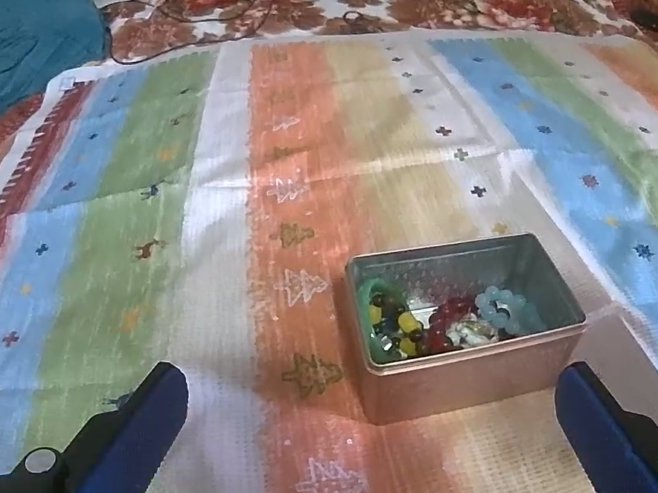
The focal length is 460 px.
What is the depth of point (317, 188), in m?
0.460
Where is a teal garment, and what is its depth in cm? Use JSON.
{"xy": [25, 21], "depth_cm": 68.0}
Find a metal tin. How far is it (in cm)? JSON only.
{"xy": [472, 376], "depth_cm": 26.1}
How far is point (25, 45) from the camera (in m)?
0.646
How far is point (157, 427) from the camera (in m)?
0.093
